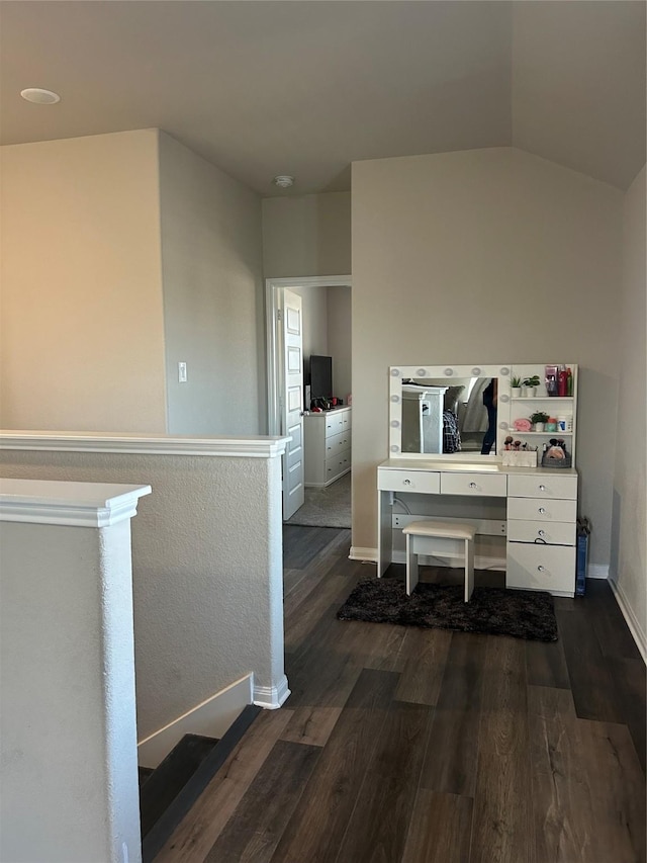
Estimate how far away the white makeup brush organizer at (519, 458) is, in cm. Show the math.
Endpoints: (501, 457), (537, 459)
Physical size ≈ 21.6 cm
Size in pixels = √((537 − 501)² + (459 − 457)²) = 36 px
Focal length ≈ 630 px
Depth = focal length × physical size ÷ size in pixels = 630 × 21.6 ÷ 36 = 378.0 cm
